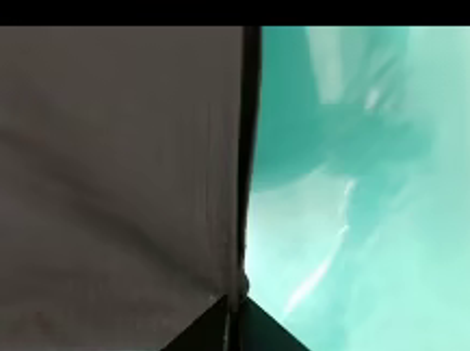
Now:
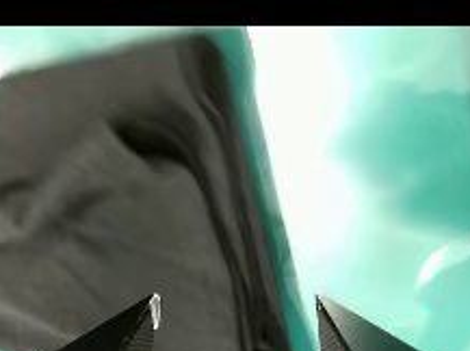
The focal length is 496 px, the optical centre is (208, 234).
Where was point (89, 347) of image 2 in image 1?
on the gripper
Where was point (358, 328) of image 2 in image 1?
on the gripper
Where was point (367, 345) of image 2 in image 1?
on the gripper
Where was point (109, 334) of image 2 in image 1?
on the gripper
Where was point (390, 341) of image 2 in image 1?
on the gripper
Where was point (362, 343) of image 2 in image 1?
on the gripper
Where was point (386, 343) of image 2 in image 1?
on the gripper
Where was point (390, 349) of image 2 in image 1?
on the gripper
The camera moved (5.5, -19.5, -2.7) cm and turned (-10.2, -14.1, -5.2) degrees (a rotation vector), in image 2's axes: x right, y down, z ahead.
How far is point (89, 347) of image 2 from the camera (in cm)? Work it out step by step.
Same point in image 1: it moves with the camera, so can't triangulate
Depth ≈ 12.3 cm
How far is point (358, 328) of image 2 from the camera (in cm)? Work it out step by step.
Same point in image 1: it moves with the camera, so can't triangulate
Depth ≈ 14.0 cm
